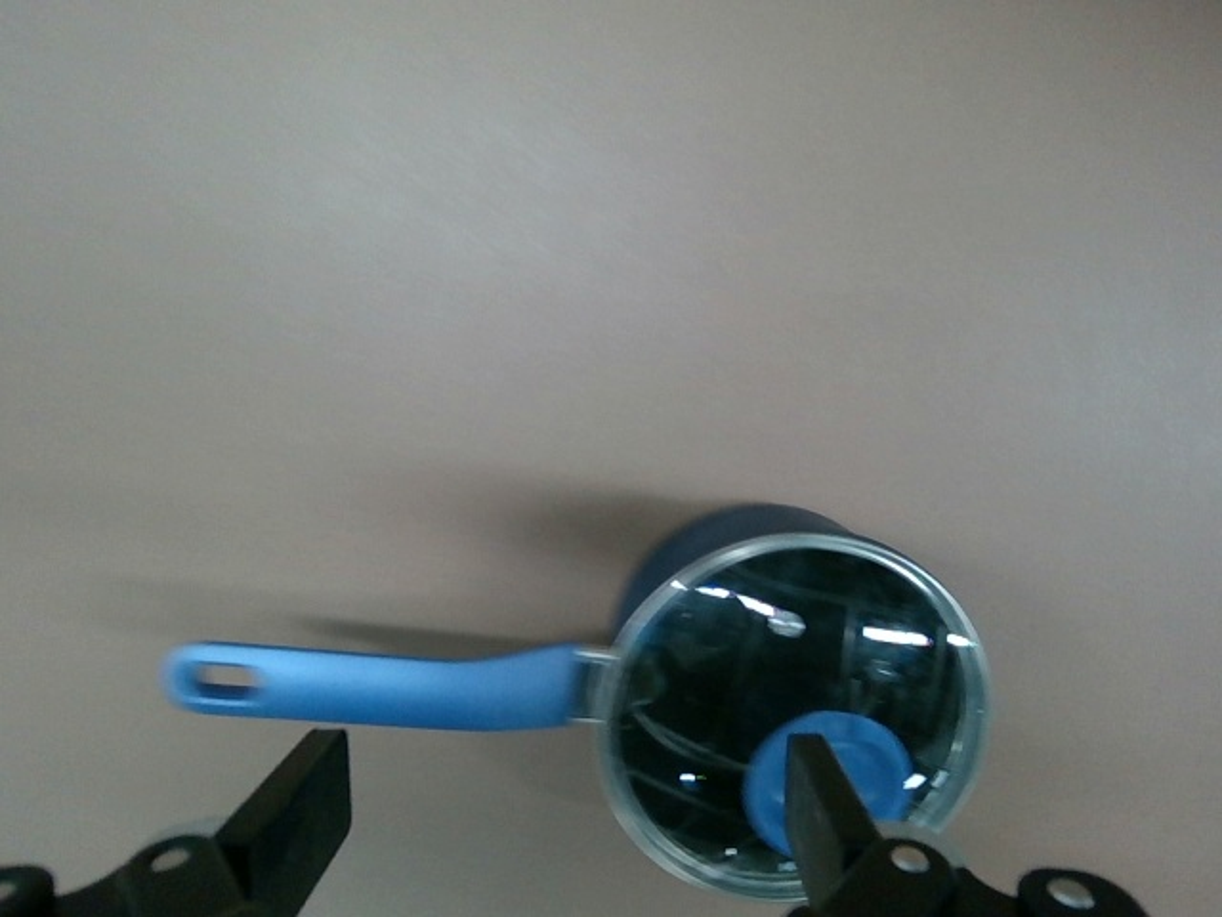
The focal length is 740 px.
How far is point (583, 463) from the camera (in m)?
0.388
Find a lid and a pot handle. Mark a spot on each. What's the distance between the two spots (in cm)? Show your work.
Lid: at (783, 629), depth ≈ 30.4 cm
Pot handle: at (527, 688), depth ≈ 30.0 cm
Offset across the image ≈ 10.7 cm
Depth offset = 30.4 - 30.0 = 0.4 cm
Straight-line distance = sqrt(offset across the image^2 + depth offset^2) = sqrt(10.7^2 + 0.4^2) = 10.7 cm
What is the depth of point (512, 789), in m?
0.419
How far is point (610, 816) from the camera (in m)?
0.425
